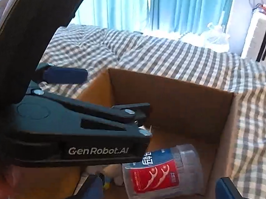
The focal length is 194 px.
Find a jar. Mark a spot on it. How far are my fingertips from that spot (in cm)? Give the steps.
Where the fingertips would meet: at (161, 180), depth ≈ 12.9 cm
Jar: at (163, 173), depth ≈ 20.9 cm
Ahead = object depth − fingertip depth = 20.9 − 12.9 = 8.0 cm
Right of the fingertips ≈ 0.3 cm
Down from the fingertips ≈ 1.4 cm
Total distance = √(ahead² + right² + down²) = √(8.0² + 0.3² + 1.4²) = 8.1 cm
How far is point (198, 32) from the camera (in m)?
2.095
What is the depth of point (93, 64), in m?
0.431
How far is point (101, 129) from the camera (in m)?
0.105
